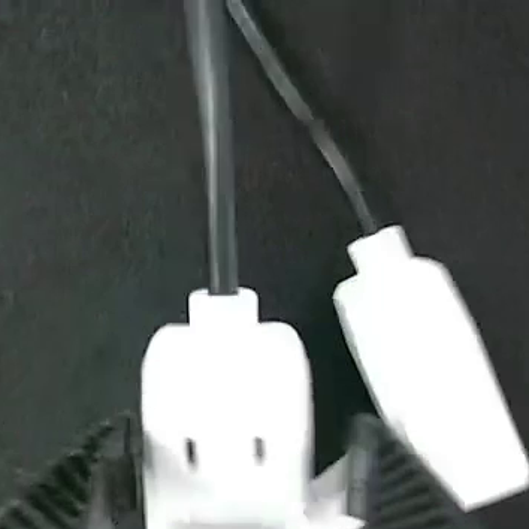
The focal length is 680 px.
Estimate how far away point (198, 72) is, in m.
0.143
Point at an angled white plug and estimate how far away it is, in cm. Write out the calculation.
Pixel: (411, 332)
Edge pixels: (370, 236), (484, 504)
Size in the image = sqrt((484 - 370)**2 + (504 - 236)**2) = 291 px
Actual size ~ 5.5 cm
Depth = focal length * actual size / size in the image = 680 * 5.5 / 291 = 12.9 cm
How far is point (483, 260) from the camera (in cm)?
14.9
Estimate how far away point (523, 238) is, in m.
0.148
